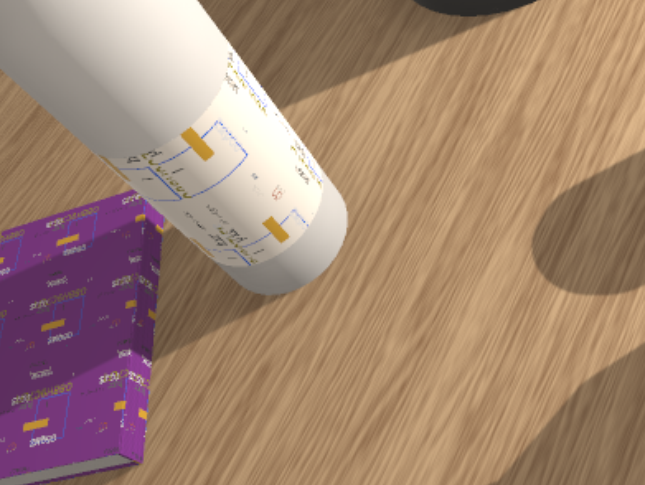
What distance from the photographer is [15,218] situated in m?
0.628

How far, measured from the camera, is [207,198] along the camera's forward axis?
0.398 metres

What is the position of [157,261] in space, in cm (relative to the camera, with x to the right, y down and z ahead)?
(-11.3, 1.2, 53.8)

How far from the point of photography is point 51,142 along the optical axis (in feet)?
2.162

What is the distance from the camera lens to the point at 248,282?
1.579 ft

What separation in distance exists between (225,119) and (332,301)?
14.5 centimetres

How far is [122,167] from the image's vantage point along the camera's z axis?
1.239 ft

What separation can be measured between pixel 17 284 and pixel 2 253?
38 mm

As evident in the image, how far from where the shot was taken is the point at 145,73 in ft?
1.083

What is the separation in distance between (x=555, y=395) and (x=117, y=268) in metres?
0.288

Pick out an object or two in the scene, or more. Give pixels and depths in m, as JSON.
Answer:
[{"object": "book", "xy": [61, 350], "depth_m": 0.507}, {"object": "bottle", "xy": [117, 50], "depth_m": 0.316}]

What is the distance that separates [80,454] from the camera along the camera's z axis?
0.463 metres

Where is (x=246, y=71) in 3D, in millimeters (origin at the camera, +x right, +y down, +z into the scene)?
(-39, -88, 393)

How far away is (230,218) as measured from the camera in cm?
41.5
